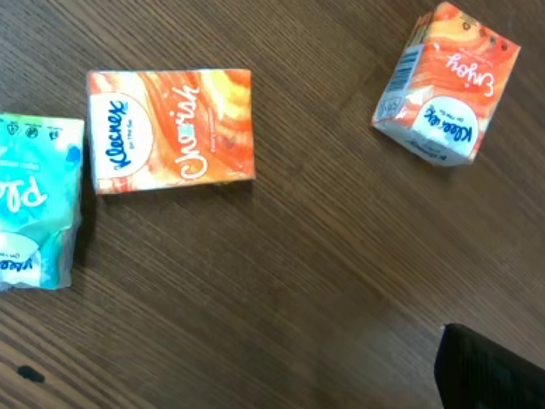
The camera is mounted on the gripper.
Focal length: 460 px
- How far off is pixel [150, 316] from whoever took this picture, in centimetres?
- 22 cm
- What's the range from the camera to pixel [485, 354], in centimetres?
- 9 cm
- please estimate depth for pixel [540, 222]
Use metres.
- 0.32 m
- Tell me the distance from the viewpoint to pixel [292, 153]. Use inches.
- 10 in
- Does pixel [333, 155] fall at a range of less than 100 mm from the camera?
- No
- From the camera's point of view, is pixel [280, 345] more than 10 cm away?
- Yes
